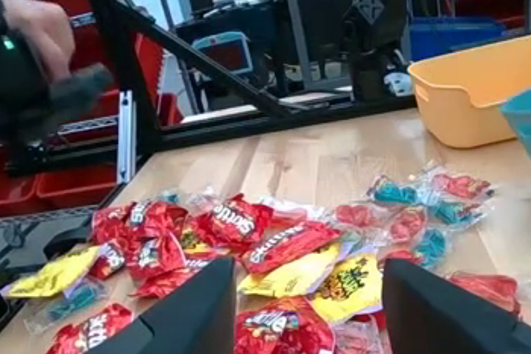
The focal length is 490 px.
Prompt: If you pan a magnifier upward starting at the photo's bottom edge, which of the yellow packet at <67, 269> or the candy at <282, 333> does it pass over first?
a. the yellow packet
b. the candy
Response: b

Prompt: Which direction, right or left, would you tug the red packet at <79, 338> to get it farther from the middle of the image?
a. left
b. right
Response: a

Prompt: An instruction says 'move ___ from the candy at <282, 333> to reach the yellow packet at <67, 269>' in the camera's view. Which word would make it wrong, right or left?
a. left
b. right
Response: b

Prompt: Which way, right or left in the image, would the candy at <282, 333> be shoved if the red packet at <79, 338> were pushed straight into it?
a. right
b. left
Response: a

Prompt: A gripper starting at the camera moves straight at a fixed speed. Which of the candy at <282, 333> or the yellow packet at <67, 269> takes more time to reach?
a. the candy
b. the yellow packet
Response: b

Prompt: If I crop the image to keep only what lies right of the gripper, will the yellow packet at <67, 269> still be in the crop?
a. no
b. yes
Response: a

